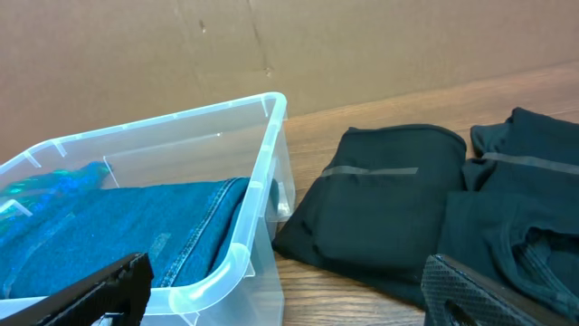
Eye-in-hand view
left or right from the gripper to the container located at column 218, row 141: left
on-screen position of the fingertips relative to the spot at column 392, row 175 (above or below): below
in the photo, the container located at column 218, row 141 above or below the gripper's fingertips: above
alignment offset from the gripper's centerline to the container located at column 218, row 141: left: 9.5 centimetres, down: 7.0 centimetres
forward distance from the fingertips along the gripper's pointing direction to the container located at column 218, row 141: 30.2 centimetres
